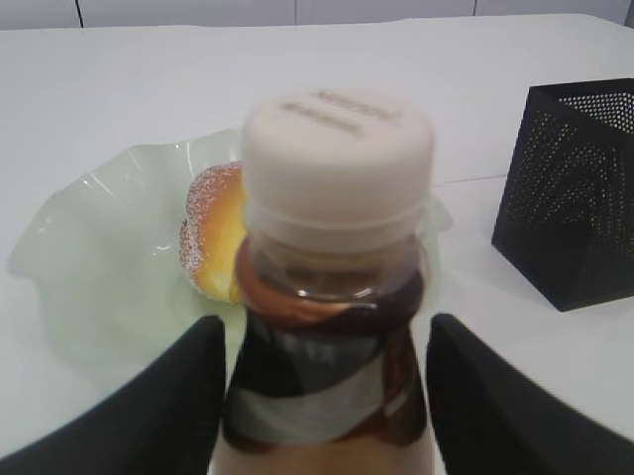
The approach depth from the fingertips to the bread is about 14 centimetres.
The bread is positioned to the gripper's left.
